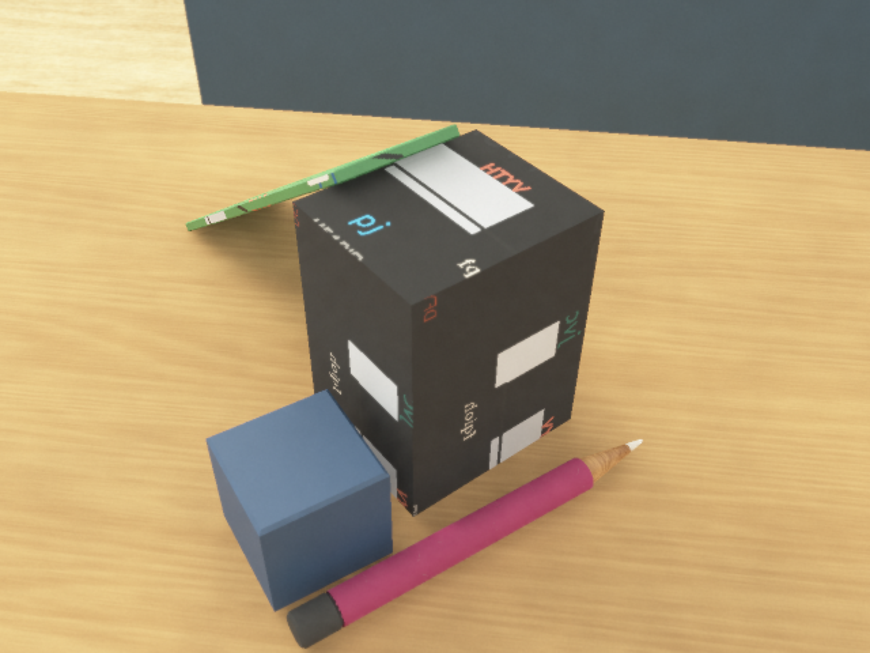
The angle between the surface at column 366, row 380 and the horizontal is 90 deg.
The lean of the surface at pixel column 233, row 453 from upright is 90 deg.
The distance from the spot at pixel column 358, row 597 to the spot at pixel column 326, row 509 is 1.2 in.
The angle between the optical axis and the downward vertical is 48 deg.
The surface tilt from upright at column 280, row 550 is 0 deg.
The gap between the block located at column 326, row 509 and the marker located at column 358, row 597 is 0.2 in.
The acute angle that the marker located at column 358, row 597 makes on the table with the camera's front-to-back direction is 56 deg.
